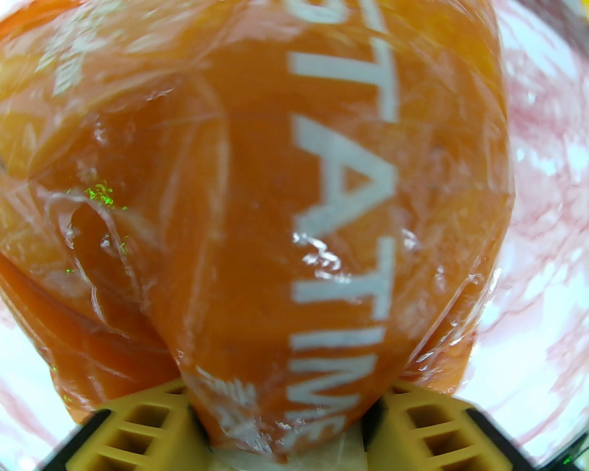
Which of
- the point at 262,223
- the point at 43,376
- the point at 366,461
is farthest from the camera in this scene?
the point at 43,376

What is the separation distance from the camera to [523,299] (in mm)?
117

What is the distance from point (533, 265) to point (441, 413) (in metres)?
0.104

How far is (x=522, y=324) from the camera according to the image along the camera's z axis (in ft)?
0.392

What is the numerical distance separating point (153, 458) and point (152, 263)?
0.139 ft

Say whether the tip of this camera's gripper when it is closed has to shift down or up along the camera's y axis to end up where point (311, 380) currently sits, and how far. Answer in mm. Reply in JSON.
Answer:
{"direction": "up", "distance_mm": 17}

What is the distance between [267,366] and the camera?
56 mm

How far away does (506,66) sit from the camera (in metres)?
0.101

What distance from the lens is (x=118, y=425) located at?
0.181 feet

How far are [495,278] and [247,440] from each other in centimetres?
11.8

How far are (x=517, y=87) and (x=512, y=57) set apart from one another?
0.018m

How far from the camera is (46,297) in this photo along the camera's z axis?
0.067 m

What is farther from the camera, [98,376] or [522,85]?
[522,85]

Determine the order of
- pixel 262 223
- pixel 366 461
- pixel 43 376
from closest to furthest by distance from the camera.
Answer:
pixel 262 223 → pixel 366 461 → pixel 43 376

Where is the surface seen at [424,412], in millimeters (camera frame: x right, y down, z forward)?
(37, 47, 67)

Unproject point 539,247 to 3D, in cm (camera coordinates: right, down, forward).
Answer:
(12.8, 0.5, 11.5)

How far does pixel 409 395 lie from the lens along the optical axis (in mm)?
72

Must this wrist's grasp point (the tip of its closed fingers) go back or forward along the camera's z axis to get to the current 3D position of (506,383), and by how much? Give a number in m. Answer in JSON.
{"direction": "forward", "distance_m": 0.033}

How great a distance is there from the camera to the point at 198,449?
0.065 meters

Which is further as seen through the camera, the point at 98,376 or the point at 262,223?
the point at 98,376

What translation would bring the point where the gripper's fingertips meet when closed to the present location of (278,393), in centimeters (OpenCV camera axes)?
(0.4, -1.4, -3.4)

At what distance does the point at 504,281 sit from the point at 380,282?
10.3 cm

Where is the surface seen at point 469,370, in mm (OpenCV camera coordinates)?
(88, 64, 118)

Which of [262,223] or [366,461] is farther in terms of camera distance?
[366,461]

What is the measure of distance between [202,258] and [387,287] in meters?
0.034

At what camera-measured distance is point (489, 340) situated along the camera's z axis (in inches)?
4.61

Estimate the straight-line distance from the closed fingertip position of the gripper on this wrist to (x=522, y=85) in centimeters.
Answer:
17.4
